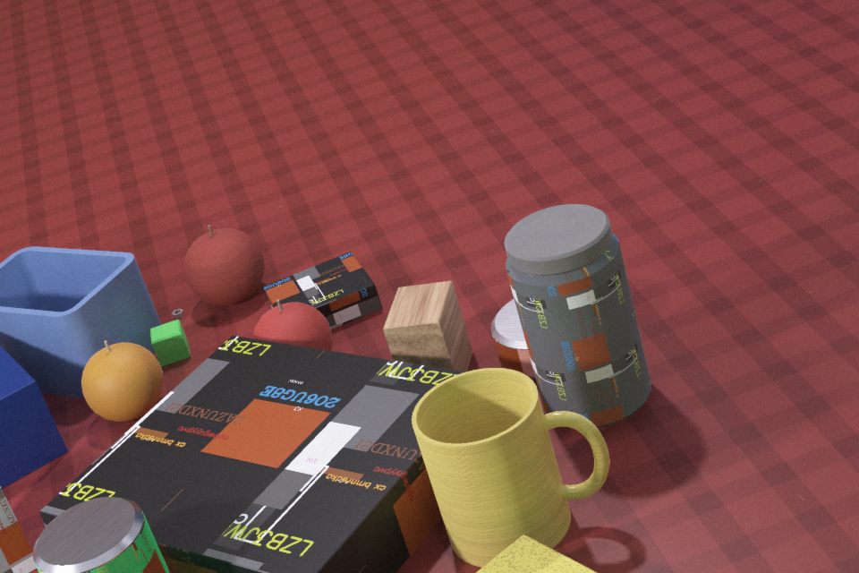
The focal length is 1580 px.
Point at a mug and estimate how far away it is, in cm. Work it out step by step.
Location: (500, 467)
Edge pixels: (487, 367), (545, 545)
Size in the image = sqrt((545 - 487)**2 + (545 - 367)**2) = 187 px
True size ~ 12.3 cm
Depth = focal length * true size / size in the image = 1580 * 12.3 / 187 = 103.9 cm
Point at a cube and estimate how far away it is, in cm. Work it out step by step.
Location: (170, 343)
Edge pixels: (163, 324), (176, 362)
Size in the image = sqrt((176 - 163)**2 + (362 - 324)**2) = 40 px
True size ~ 3.6 cm
Depth = focal length * true size / size in the image = 1580 * 3.6 / 40 = 142.2 cm
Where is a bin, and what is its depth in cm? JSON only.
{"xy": [80, 328], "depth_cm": 133.6}
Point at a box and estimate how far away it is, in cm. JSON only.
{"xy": [276, 464], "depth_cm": 111.1}
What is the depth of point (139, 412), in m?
1.303
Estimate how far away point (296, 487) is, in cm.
108.1
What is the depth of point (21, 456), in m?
1.284
